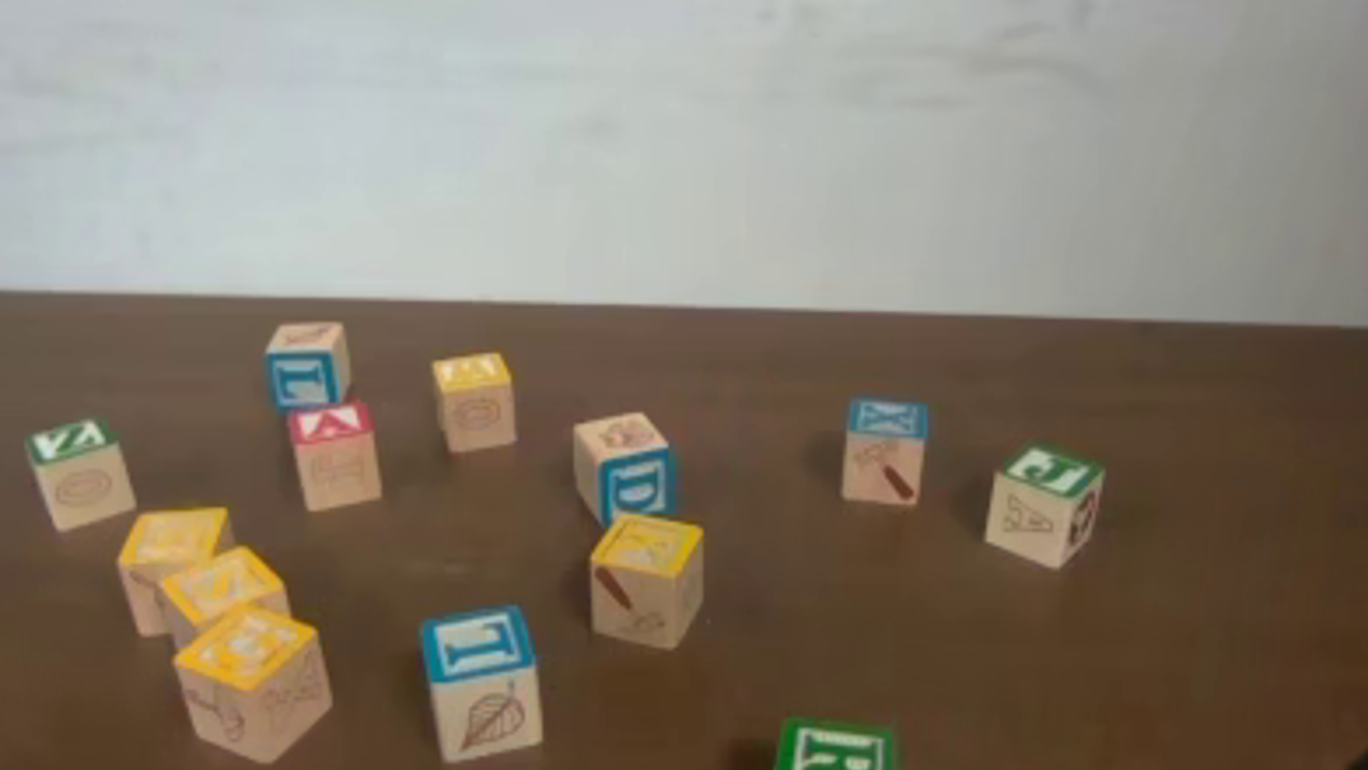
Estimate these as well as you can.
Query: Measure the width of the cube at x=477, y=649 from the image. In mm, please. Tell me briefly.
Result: Maybe 30 millimeters.
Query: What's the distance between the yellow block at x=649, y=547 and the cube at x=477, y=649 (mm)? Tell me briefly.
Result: About 72 millimeters.
